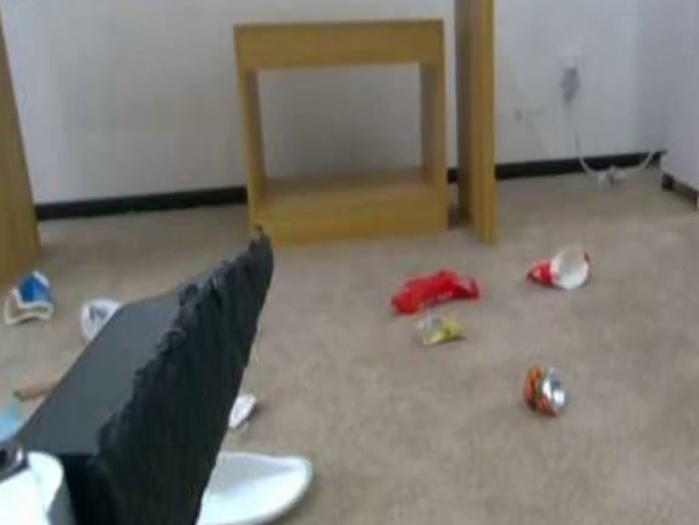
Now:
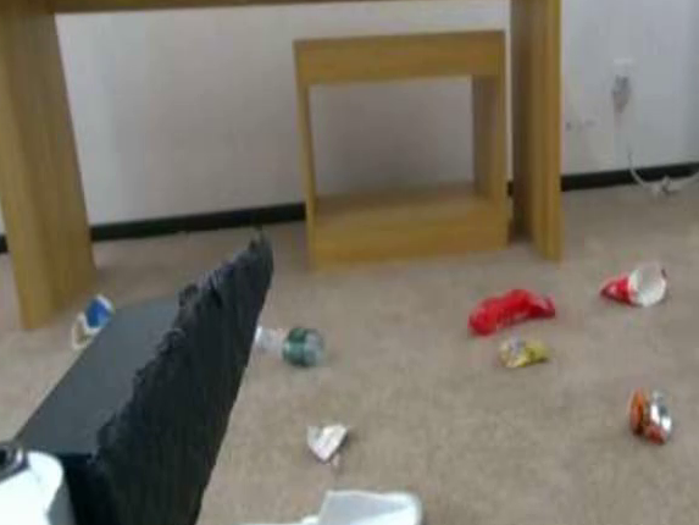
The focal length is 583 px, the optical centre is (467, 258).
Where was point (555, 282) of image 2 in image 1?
[487, 265]
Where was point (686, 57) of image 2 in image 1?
[633, 51]
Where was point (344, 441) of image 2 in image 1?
[254, 410]
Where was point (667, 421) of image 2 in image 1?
[560, 395]
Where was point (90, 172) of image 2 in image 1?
[39, 152]
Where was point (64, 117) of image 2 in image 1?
[6, 96]
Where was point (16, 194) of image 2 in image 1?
out of view
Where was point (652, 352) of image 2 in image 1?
[563, 332]
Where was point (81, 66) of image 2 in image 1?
[28, 46]
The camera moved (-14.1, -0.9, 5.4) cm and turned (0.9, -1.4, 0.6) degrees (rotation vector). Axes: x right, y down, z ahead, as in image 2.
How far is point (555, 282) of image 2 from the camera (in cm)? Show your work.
In image 1: (487, 265)
Lens distortion: small
Without the rotation = (487, 265) rotated by (-0.9, 1.4, -0.6) degrees = (501, 274)
Shift in x = 501 - 555 = -54 px
Pixels from centre = 501 - 467 = 34 px
Depth = (focal length * move right - pixels from centre * move ahead) / shift = (583 * (-14.1) - 34 * 5.4) / (-54) = (-8220.3 - 183.6) / (-54) = -8403.9 / (-54) = 155.6 cm
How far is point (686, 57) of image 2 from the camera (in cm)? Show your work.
In image 1: (633, 51)
Lens distortion: small, but non-square pixels can throw off triangulation
Depth by eye ≈ 230.8 cm
